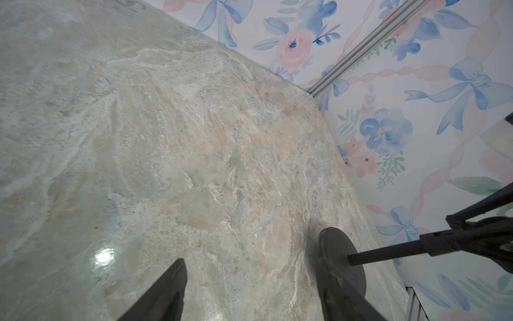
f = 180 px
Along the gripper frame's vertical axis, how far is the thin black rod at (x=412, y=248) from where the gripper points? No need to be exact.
12cm down
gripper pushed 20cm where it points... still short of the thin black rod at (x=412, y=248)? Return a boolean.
False
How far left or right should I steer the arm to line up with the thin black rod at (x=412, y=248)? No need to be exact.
22cm right
